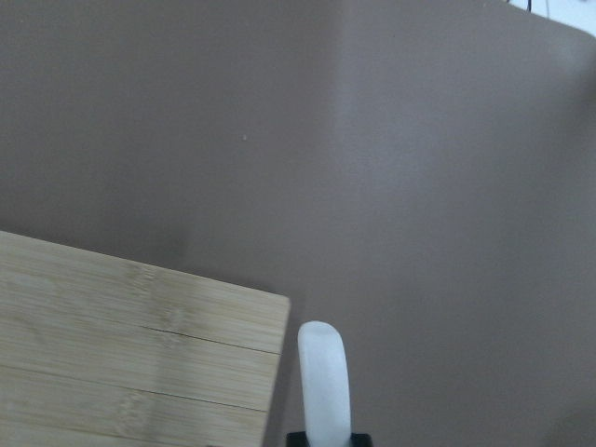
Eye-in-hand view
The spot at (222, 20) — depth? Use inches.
12.8
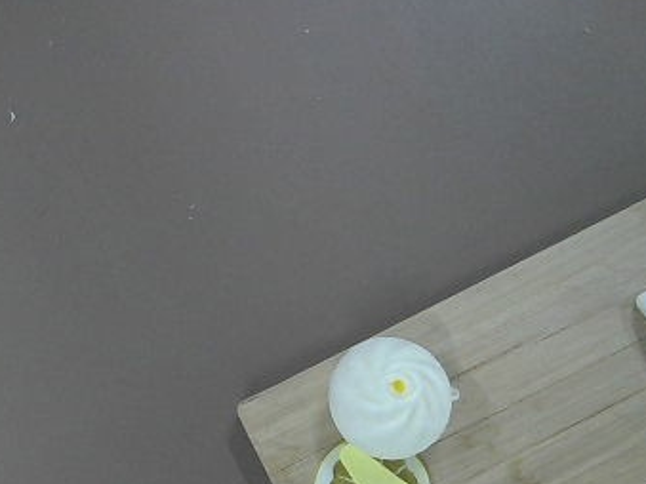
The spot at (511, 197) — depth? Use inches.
20.1
